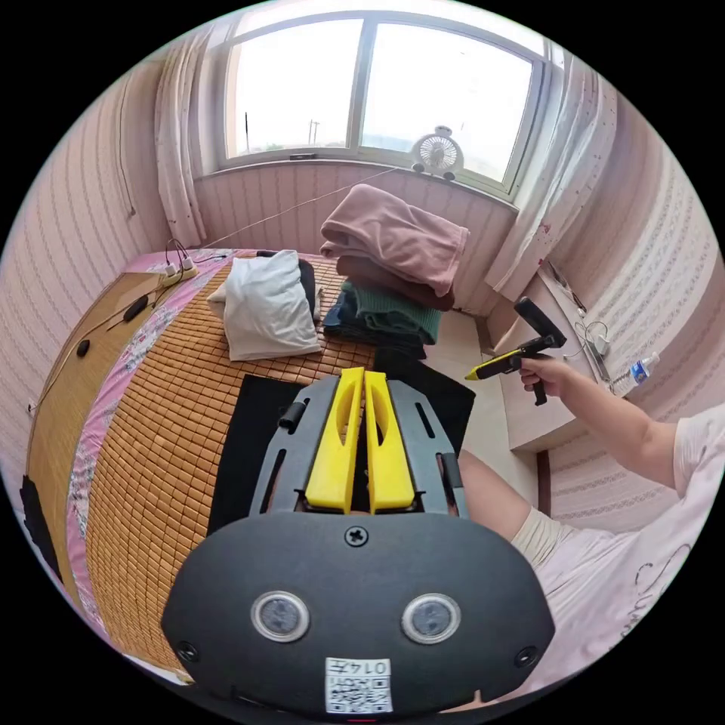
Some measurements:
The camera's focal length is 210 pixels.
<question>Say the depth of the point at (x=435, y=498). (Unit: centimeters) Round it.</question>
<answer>6</answer>
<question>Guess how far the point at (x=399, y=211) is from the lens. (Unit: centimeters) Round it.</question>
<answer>44</answer>
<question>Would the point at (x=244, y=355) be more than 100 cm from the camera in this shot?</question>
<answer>nope</answer>
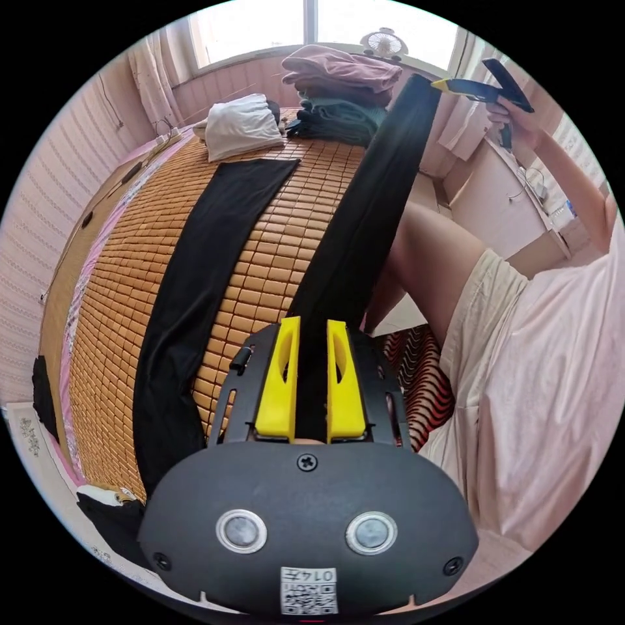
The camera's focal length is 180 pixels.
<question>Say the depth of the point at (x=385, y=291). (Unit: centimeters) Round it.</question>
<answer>48</answer>
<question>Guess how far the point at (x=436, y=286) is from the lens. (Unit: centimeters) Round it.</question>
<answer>26</answer>
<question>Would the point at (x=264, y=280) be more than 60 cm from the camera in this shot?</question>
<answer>nope</answer>
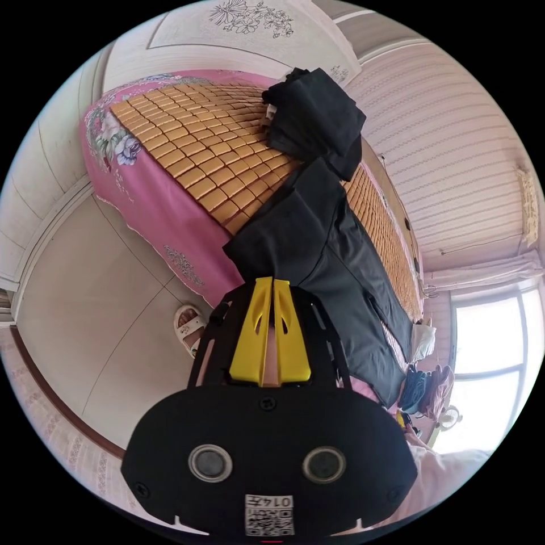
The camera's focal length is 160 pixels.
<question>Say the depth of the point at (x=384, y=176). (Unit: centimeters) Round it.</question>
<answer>106</answer>
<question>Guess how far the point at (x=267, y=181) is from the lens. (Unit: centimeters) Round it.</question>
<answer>25</answer>
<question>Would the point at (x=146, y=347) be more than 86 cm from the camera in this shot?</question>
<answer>nope</answer>
